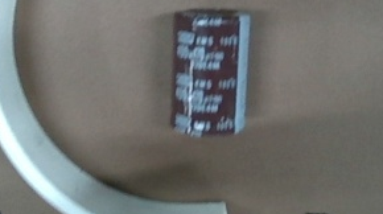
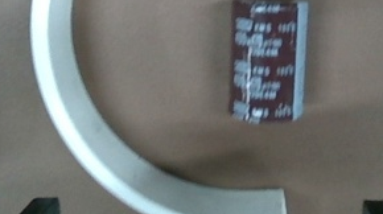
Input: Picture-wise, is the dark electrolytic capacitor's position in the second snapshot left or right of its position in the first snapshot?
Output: right
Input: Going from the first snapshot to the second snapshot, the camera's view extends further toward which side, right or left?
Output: left
